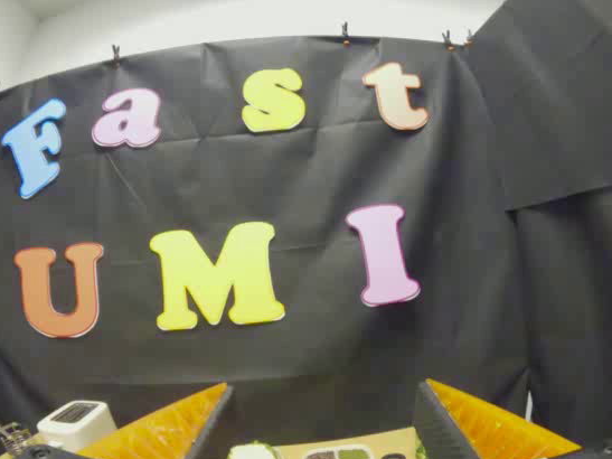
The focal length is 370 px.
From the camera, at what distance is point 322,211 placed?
104.3cm

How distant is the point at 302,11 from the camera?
153.9cm

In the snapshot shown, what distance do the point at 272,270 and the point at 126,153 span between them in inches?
24.52

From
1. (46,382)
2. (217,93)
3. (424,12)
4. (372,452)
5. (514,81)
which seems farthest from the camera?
(424,12)

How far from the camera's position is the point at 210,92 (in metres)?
1.132

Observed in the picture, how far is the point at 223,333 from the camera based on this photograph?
3.092ft

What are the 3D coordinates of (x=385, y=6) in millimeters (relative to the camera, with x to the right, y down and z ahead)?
(402, -1352, 1535)

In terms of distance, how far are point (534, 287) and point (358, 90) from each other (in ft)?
3.019

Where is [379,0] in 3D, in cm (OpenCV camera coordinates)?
(38.2, -142.1, 156.0)

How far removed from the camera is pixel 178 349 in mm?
915

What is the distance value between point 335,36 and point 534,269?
3.879 feet

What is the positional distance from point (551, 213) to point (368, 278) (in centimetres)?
56.4

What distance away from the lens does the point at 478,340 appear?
0.935 meters

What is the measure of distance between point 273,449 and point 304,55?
55.51 inches

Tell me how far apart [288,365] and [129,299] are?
0.499 meters

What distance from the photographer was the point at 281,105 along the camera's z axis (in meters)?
1.132

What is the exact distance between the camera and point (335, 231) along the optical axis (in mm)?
1032

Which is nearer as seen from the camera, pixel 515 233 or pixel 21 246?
pixel 21 246

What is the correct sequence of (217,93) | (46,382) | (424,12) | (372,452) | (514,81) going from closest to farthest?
(372,452)
(46,382)
(514,81)
(217,93)
(424,12)

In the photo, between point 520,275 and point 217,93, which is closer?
point 520,275

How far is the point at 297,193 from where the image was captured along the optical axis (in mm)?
1062

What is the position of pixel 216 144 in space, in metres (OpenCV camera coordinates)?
(-0.283, -0.304, 1.088)

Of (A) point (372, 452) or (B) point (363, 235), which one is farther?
(B) point (363, 235)
